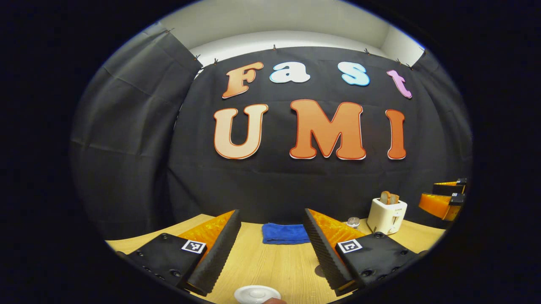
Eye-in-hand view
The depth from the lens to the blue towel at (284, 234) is 48cm.
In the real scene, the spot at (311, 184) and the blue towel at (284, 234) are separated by 28cm, point to point.
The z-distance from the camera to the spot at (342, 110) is 58cm.
